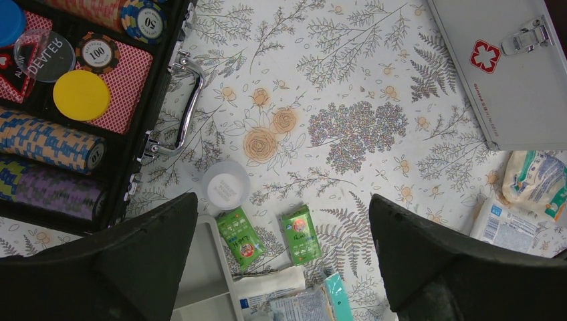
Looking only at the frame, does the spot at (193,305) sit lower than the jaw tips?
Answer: Yes.
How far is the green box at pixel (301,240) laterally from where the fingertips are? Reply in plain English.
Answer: Laterally, the green box at pixel (301,240) lies away from the gripper tips by 2.2 cm right.
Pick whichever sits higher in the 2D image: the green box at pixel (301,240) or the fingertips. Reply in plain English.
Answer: In the 2D image, the fingertips appear higher than the green box at pixel (301,240).
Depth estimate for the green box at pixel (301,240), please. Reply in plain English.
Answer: Looking through the camera, the green box at pixel (301,240) is about 33.3 cm away.
